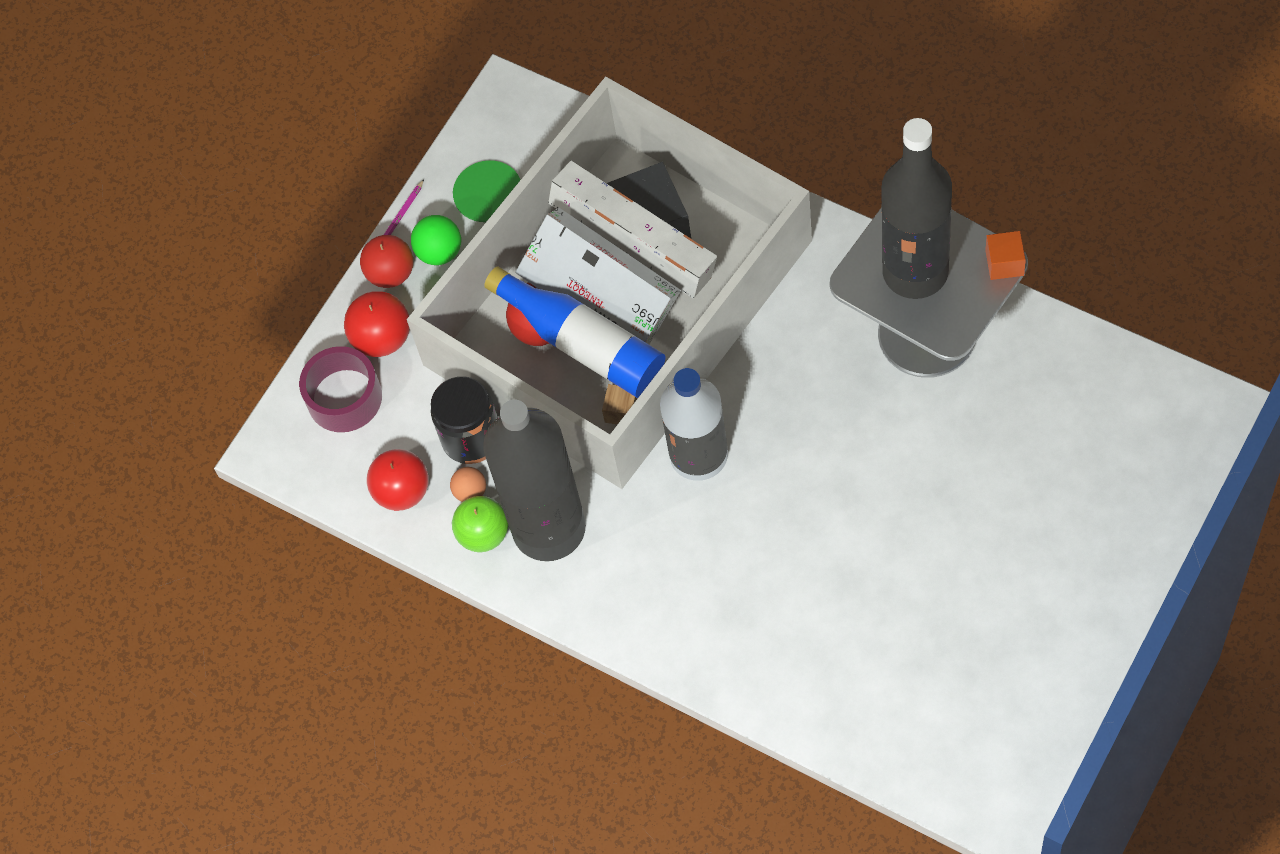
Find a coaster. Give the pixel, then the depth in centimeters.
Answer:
[483,189], 325.1 centimeters

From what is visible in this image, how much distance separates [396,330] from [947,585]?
2.378 feet

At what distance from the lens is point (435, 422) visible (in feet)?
9.94

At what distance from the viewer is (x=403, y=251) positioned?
3.17 meters

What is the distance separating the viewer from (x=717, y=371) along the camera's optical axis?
10.227ft

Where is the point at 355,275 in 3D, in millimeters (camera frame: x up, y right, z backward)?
(188, -353, -3219)

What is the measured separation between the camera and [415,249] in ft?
10.43

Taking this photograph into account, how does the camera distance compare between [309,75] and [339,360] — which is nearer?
[339,360]

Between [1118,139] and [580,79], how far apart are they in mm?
897

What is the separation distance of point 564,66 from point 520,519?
1.61 m

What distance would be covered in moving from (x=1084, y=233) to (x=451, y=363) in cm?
144.0

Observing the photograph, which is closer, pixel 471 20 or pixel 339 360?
pixel 339 360

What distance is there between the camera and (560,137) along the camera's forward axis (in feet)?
10.29

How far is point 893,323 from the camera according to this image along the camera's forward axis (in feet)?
9.67

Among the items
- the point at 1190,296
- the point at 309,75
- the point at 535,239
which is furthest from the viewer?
the point at 309,75

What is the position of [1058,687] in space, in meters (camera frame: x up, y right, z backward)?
(-0.292, 0.470, -2.909)

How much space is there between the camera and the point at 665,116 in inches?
123.51

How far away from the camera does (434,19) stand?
4436mm

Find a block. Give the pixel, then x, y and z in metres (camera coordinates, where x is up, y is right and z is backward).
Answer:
[616,404], at (0.027, -0.028, -3.068)
